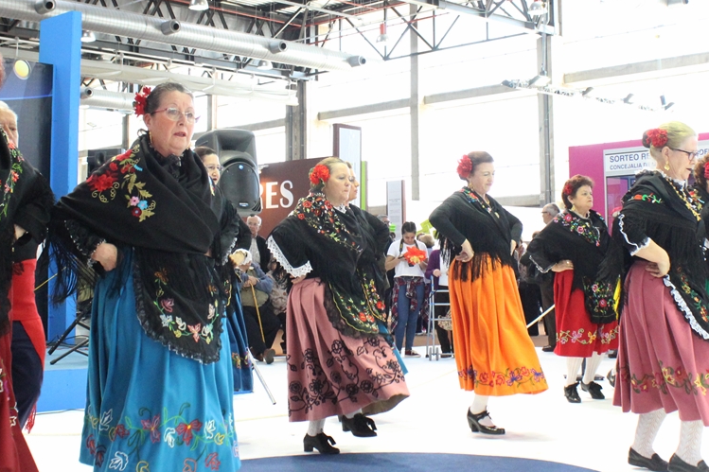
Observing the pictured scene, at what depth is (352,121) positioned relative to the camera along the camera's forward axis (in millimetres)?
19506

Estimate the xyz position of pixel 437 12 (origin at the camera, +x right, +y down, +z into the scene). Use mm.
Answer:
(1454, -3911, 16868)

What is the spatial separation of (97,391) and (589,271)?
4235 mm

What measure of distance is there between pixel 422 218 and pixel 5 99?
24.6 feet

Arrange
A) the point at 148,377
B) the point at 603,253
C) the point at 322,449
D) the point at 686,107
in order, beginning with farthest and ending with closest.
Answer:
the point at 686,107, the point at 603,253, the point at 322,449, the point at 148,377

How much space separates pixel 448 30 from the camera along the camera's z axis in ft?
52.8

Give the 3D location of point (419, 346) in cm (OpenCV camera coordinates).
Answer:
(78, 133, 1165)

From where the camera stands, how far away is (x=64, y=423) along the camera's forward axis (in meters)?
5.44

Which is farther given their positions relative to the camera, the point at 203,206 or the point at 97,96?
the point at 97,96

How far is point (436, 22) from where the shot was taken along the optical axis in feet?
57.7

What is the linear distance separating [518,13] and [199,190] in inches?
581

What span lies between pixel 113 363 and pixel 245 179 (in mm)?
5957

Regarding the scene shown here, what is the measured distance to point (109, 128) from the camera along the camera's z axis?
2425cm

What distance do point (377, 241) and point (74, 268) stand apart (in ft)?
7.22

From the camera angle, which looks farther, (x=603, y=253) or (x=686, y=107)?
(x=686, y=107)

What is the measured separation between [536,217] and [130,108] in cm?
784

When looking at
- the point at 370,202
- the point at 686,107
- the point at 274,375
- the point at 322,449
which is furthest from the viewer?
the point at 370,202

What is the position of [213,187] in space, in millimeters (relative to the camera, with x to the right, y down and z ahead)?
(-447, -153, 3026)

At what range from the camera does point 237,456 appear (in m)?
2.87

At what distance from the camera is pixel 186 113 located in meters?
2.93

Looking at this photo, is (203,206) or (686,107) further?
(686,107)

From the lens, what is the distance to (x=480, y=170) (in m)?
5.22

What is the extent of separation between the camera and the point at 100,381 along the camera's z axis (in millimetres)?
2888
